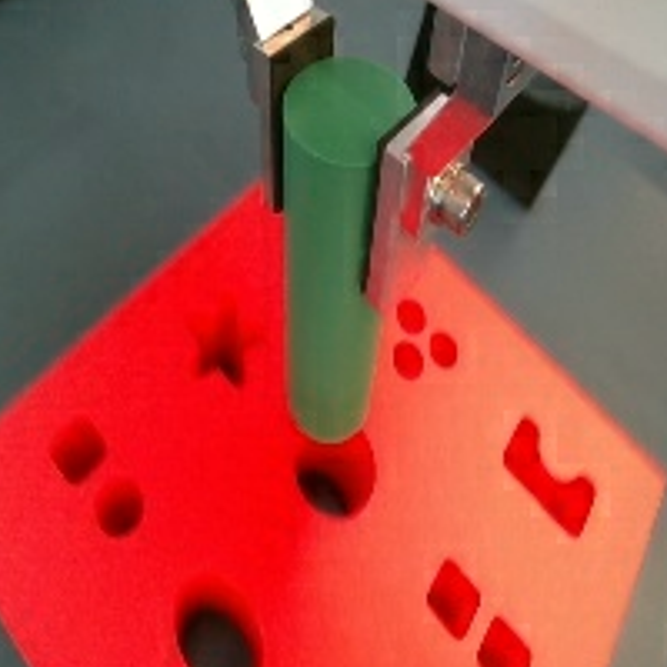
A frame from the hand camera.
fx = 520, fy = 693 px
Q: In terms of distance from the camera, by what margin does the surface at 551,658 exceed the surface at 18,601? Roughly is fine. Don't use digits.
A: thirty-two millimetres
Q: Kindly provide the distance between the green cylinder peg located at 331,255 and the surface at 198,478. Roughly is fine. Don't use digits.
A: one hundred eight millimetres
Q: What's the distance to the green cylinder peg located at 331,255 from the camera position? Roughly is fine. Don't use digits.
A: one hundred thirty millimetres
